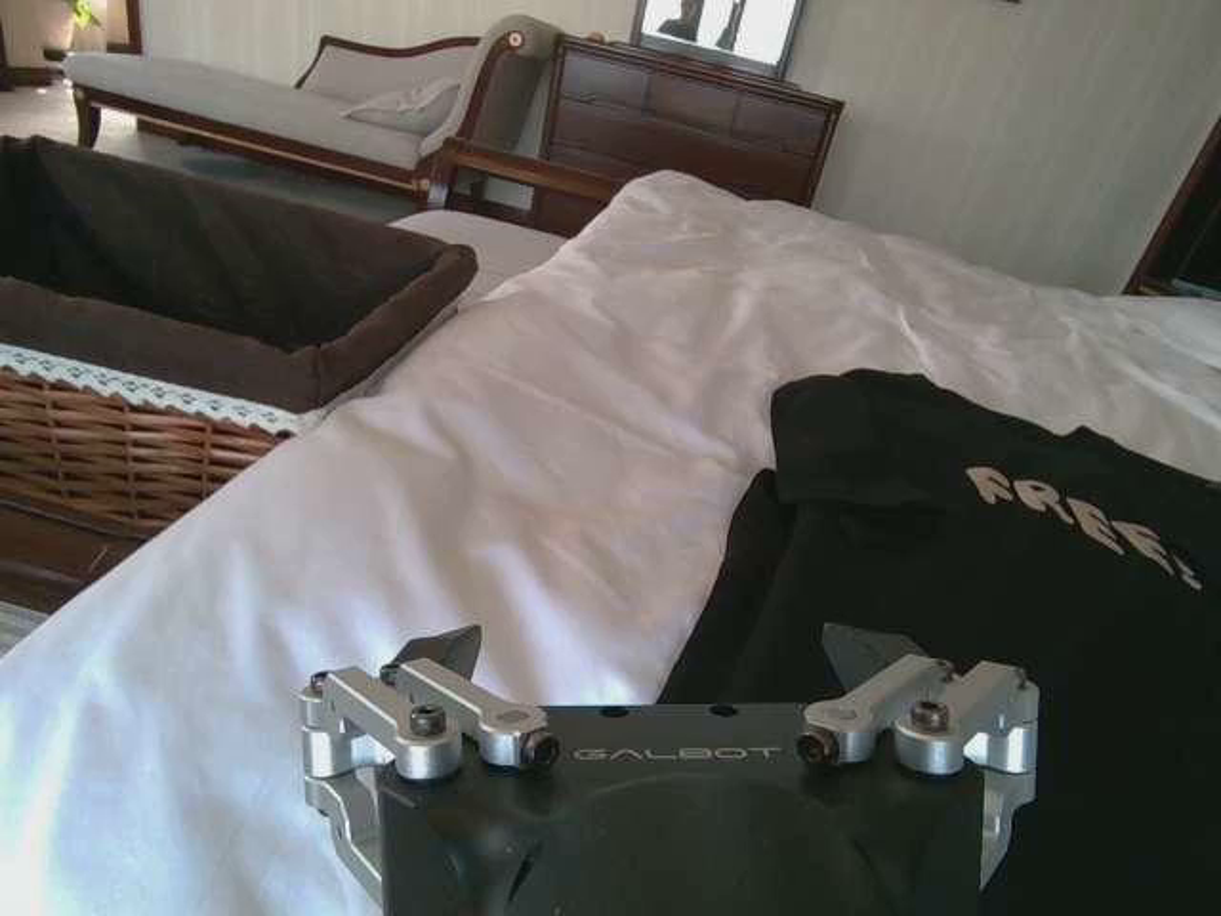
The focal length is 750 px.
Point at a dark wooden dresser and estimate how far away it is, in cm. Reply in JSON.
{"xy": [634, 113], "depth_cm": 291.6}
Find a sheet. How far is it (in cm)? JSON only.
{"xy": [540, 478], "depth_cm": 40.8}
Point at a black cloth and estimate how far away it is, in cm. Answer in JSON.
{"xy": [912, 514], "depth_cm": 45.4}
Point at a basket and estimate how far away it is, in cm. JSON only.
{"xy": [86, 457], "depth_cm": 44.7}
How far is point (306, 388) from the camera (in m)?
0.401
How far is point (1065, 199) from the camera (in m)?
3.229
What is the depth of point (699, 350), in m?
0.672
